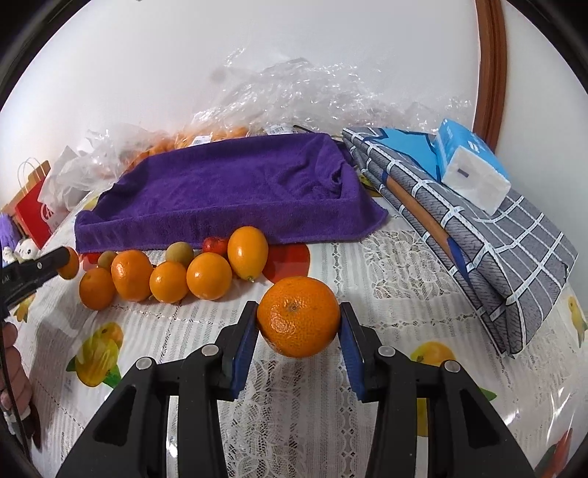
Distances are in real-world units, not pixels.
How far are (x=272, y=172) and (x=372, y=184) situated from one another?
0.429 ft

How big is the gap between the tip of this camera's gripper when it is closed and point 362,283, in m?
0.060

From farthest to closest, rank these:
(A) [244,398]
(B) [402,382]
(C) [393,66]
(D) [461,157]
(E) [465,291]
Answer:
(C) [393,66], (D) [461,157], (E) [465,291], (A) [244,398], (B) [402,382]

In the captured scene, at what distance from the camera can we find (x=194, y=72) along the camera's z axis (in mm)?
351

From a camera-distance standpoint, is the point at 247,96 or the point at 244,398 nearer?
the point at 244,398

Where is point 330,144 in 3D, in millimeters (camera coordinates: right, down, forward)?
(44, -144, 283)

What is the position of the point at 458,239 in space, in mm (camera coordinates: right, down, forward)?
(125, -8, 145)

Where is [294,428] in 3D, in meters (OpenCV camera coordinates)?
(-0.002, 0.095, 0.093)

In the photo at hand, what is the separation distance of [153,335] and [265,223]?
12.7 centimetres

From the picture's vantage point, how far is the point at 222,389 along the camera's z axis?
0.201 ft

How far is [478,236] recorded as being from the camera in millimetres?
129

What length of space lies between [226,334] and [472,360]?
0.516 feet

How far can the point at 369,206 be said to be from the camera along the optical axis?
213 mm

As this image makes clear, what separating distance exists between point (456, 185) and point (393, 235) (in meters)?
0.114

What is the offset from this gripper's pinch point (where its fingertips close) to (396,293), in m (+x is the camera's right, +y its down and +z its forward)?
(0.072, -0.005, 0.026)

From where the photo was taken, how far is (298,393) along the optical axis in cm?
11.0

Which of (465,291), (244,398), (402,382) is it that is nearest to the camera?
(402,382)

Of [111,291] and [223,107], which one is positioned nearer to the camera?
[111,291]

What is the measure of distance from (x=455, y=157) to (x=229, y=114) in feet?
1.367

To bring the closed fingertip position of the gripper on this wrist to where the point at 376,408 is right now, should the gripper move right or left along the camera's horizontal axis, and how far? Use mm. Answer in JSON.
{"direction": "right", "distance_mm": 42}

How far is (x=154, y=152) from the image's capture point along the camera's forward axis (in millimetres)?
382

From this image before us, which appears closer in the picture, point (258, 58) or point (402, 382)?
point (402, 382)

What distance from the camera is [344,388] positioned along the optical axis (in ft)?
0.363

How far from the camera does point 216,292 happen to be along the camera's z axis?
0.149 m

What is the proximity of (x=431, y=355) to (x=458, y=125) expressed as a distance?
325 mm

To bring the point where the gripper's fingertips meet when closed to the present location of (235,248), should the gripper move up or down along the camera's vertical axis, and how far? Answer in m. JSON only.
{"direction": "up", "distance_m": 0.038}

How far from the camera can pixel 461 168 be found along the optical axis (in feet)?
0.636
